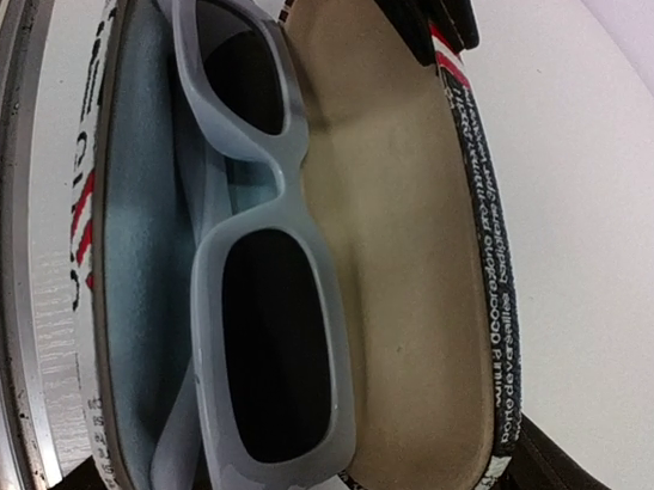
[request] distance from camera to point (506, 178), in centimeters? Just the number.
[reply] 20.1
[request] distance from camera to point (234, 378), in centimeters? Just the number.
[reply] 7.6
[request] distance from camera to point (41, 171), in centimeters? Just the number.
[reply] 11.4
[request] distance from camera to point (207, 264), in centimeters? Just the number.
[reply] 7.6
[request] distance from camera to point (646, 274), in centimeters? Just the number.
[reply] 23.3
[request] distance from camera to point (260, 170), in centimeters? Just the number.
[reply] 9.7
